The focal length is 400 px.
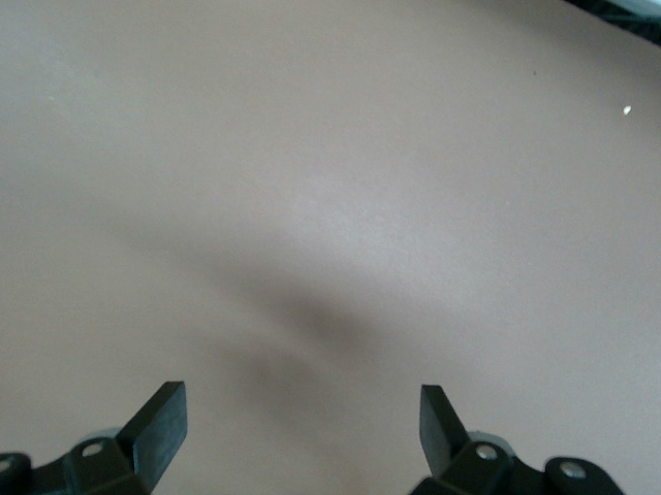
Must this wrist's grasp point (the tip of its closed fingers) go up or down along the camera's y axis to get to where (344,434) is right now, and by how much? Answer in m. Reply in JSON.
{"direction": "down", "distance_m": 0.096}

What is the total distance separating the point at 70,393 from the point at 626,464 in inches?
18.48

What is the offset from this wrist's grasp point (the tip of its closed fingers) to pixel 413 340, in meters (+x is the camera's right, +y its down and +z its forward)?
(0.078, 0.016, 0.167)

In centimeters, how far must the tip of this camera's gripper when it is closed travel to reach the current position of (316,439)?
19.8

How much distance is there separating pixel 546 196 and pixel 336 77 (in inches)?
7.91

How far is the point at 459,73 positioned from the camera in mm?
331

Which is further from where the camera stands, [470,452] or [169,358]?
[169,358]

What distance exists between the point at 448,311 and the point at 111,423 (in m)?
0.302

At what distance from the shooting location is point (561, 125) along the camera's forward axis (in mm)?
328

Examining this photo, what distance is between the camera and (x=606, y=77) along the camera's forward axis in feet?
1.073

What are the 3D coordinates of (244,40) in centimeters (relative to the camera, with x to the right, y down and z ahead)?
(-7.5, -17.7, 33.7)

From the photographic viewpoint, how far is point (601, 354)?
326mm

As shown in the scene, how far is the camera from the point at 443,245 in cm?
33.1

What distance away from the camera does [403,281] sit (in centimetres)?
33.2

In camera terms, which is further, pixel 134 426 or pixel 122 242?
pixel 122 242

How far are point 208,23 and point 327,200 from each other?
18.4 cm

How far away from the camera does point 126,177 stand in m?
0.340

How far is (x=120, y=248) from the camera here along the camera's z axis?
0.340m

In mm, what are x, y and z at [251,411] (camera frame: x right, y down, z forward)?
(-69, 138, 336)

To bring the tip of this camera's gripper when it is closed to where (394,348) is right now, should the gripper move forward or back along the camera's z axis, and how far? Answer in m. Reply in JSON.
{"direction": "forward", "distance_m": 0.168}

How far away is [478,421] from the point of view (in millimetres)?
329

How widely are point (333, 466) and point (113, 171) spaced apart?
0.313 m

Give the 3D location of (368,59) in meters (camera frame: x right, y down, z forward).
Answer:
(0.029, -0.159, 0.333)

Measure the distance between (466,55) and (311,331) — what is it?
0.868ft
